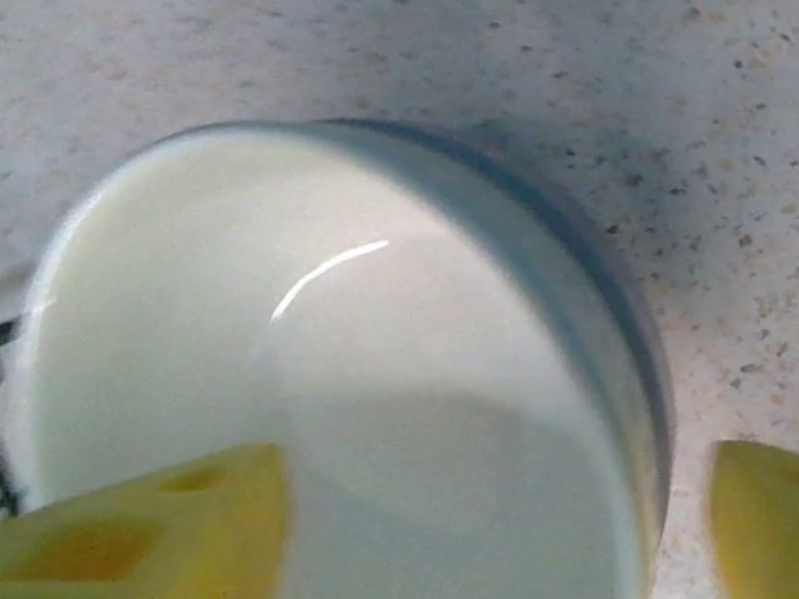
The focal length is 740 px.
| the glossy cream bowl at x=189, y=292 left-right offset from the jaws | left by 60 mm |
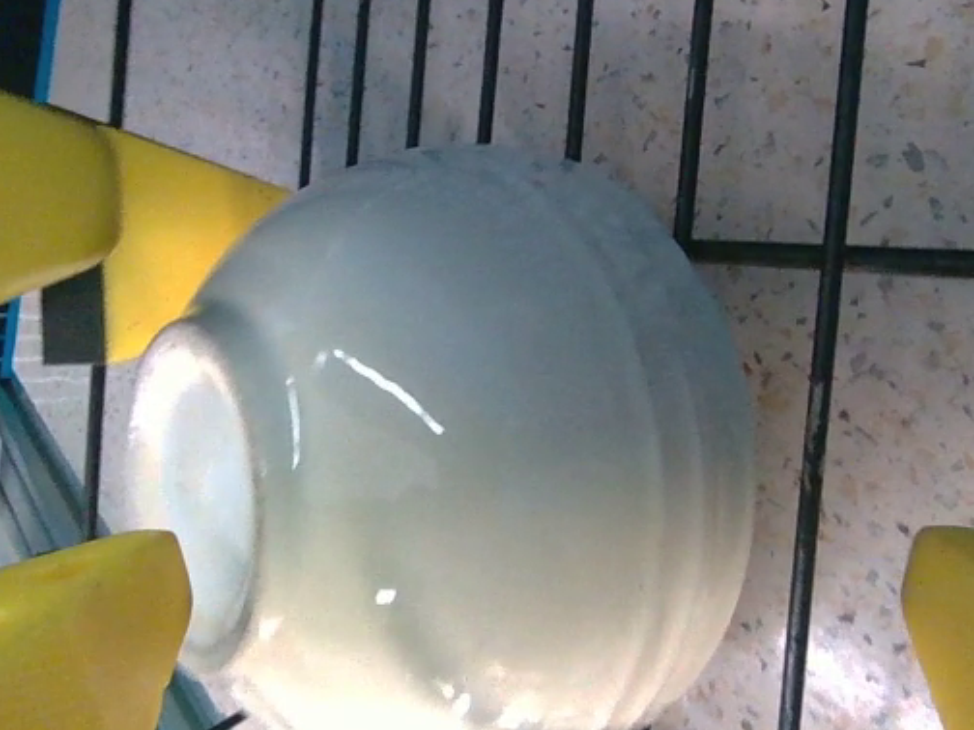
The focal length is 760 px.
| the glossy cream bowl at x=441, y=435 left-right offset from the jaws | left by 13 mm |
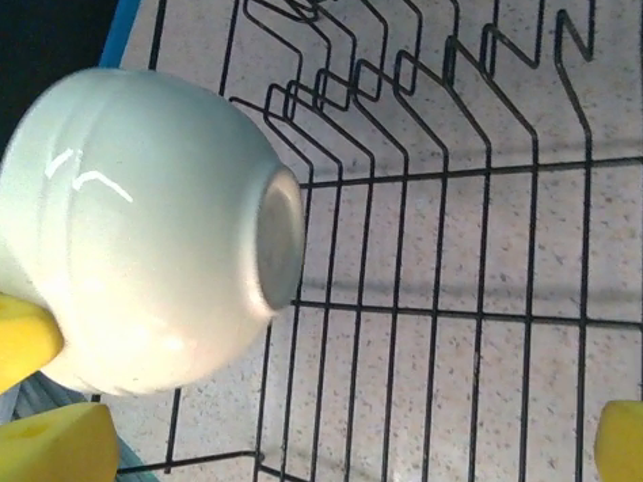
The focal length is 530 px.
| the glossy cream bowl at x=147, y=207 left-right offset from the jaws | left by 54 mm |
